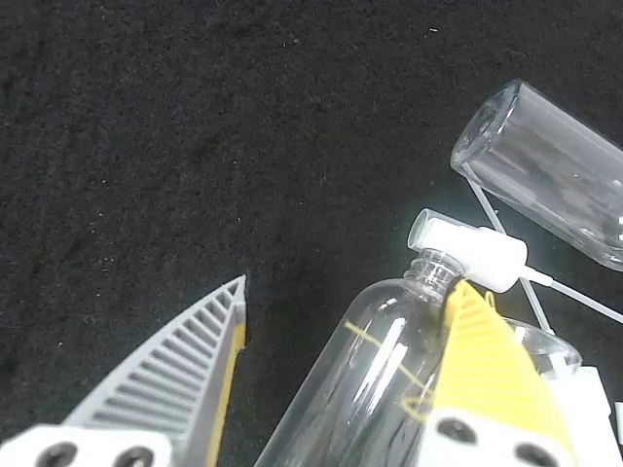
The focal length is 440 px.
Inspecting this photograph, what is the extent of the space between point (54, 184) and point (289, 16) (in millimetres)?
125

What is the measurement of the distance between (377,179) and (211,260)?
7.8cm

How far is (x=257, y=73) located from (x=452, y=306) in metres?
0.13

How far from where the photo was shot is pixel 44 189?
6.73 inches

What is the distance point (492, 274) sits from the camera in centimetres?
16.7

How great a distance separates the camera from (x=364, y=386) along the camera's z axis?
0.13m

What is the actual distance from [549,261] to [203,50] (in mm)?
178

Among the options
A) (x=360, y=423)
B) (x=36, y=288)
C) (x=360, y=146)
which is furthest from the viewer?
(x=360, y=146)

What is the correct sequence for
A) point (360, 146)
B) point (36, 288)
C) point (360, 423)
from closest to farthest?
point (360, 423) → point (36, 288) → point (360, 146)

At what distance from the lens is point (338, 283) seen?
17.9cm

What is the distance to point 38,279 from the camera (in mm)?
163

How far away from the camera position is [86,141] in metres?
0.18

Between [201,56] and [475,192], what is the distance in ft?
0.44

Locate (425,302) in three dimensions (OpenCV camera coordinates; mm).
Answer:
(40, 24, 142)

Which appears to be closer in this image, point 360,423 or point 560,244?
point 360,423

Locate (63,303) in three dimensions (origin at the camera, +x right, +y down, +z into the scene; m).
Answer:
(-0.086, 0.028, 0.162)

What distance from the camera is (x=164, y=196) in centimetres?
17.7

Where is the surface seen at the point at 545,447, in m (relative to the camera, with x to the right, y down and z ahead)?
(0.040, 0.036, 0.072)

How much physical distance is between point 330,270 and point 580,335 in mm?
111

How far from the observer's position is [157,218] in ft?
0.57

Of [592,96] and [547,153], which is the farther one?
[592,96]

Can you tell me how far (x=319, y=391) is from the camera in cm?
13.3

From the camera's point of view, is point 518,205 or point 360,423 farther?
point 518,205
